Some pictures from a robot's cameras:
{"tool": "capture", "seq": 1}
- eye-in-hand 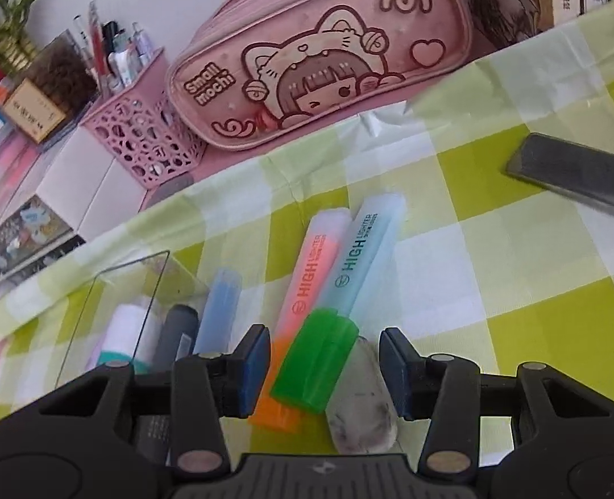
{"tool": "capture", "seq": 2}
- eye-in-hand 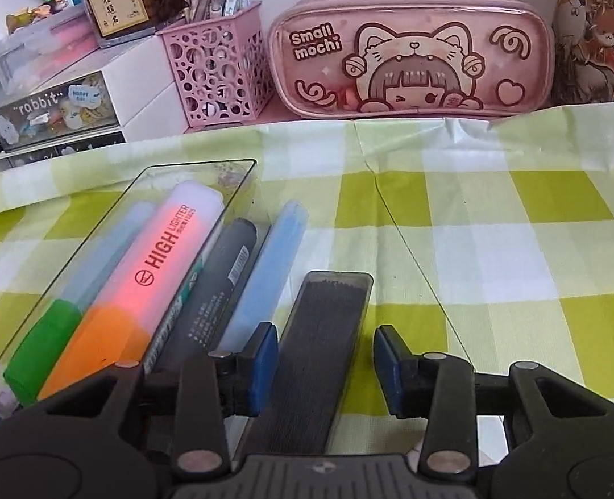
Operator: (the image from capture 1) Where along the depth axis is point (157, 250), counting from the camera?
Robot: 12.1 inches
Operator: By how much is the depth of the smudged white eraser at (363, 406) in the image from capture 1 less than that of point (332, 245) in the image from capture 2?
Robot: 2.8 inches
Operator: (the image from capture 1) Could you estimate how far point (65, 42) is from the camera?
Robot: 12.8 inches
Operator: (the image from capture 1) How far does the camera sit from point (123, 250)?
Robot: 12.1 inches
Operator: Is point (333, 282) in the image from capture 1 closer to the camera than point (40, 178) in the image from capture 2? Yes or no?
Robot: yes
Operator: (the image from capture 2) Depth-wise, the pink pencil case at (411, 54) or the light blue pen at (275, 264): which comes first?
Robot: the light blue pen
